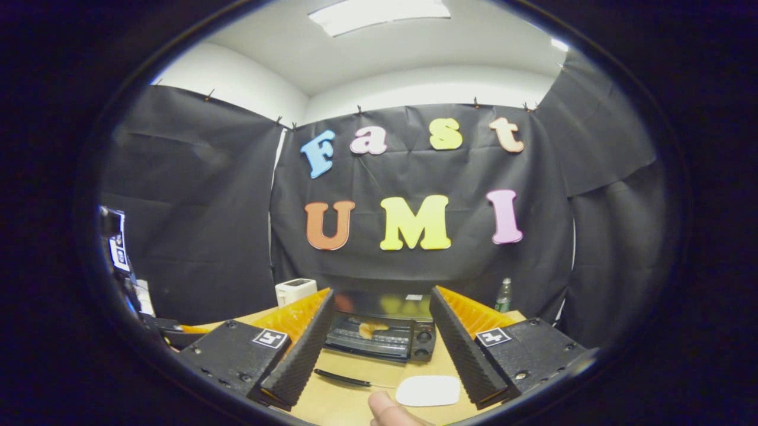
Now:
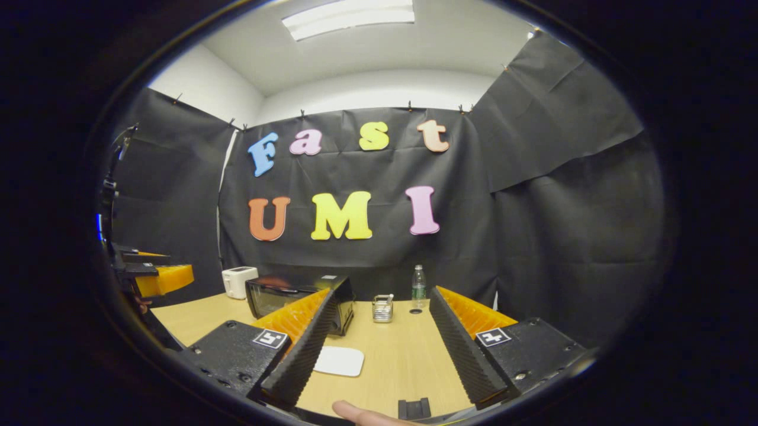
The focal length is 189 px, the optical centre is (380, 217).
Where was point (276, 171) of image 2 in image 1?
[336, 172]
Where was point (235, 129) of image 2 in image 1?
[283, 128]
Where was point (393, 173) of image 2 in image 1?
[470, 175]
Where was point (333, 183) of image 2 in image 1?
[405, 186]
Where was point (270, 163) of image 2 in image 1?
[328, 163]
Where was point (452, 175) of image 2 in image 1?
[531, 178]
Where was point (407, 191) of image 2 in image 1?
[489, 196]
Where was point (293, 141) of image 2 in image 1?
[353, 139]
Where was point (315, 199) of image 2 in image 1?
[384, 203]
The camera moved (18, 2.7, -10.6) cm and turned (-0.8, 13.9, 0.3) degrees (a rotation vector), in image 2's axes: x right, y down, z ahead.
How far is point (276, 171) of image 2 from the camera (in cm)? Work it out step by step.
Match in image 1: (336, 172)
Lens distortion: too large to triangulate
Depth ~ 112.8 cm
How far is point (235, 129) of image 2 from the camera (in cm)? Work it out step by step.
Match in image 1: (283, 128)
Lens distortion: too large to triangulate
Depth ~ 103.1 cm
